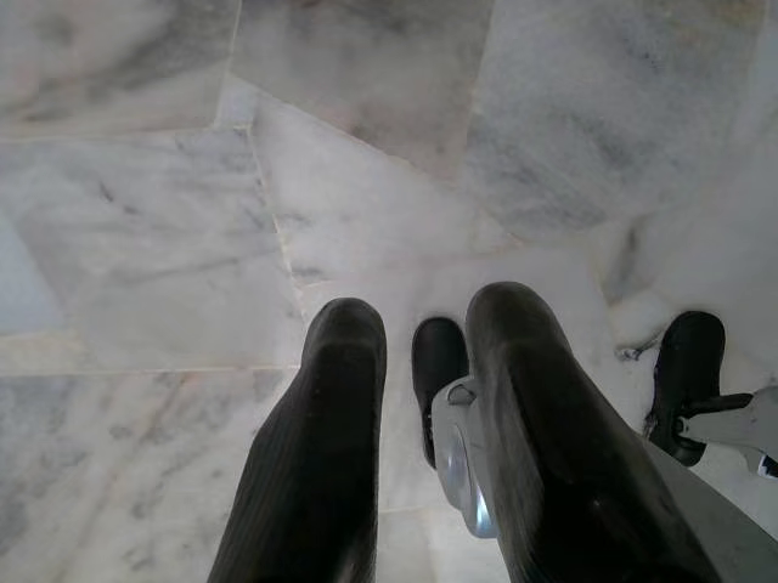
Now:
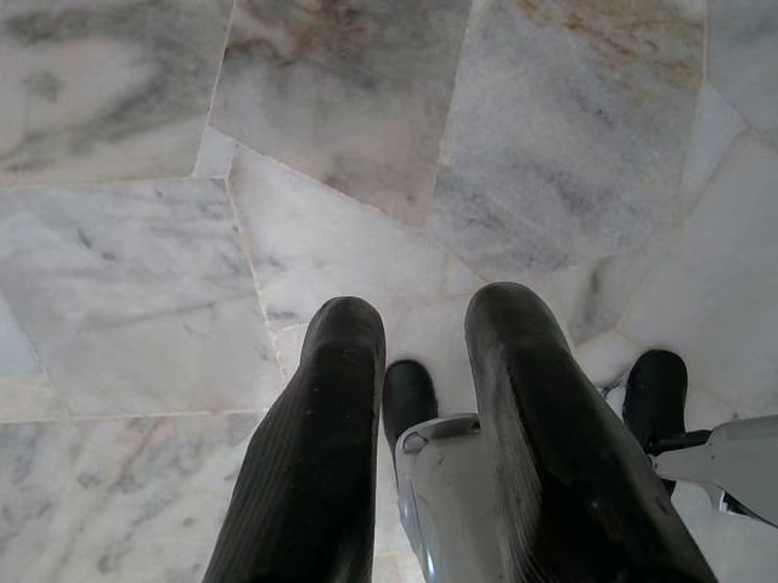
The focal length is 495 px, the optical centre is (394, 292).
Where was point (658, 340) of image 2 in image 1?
[696, 301]
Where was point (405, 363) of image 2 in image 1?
[436, 321]
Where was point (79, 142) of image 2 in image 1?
[96, 91]
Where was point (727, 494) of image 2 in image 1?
[768, 458]
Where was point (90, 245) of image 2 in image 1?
[112, 199]
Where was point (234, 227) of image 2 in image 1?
[257, 180]
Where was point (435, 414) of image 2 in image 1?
[463, 373]
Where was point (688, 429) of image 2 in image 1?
[724, 392]
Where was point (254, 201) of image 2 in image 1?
[278, 152]
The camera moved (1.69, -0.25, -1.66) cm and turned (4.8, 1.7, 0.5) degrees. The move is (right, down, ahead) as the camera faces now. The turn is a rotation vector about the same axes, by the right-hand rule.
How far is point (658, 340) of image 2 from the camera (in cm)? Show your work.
Match in image 1: (696, 301)
Lens distortion: small
Without the rotation = (696, 301) rotated by (-4.8, -1.7, -0.5) degrees = (678, 340)
Parallax in x = 678 - 658 = 20 px
Pixels from centre = 678 - 394 = 284 px
Depth = (focal length · move right - pixels from centre · move ahead) / parallax = (495 · 1.69 - 284 · (-1.66)) / 20 = (836.55 - (-471.44)) / 20 = 1307.99 / 20 = 65.4 cm
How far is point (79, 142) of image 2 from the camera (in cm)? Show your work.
Match in image 1: (96, 91)
Lens distortion: small
Without the rotation = (96, 91) rotated by (-4.8, -1.7, -0.5) degrees = (83, 137)
Parallax in y = 137 - 142 = -5 px, too small to triangulate
Depth by eye ≈ 66.1 cm
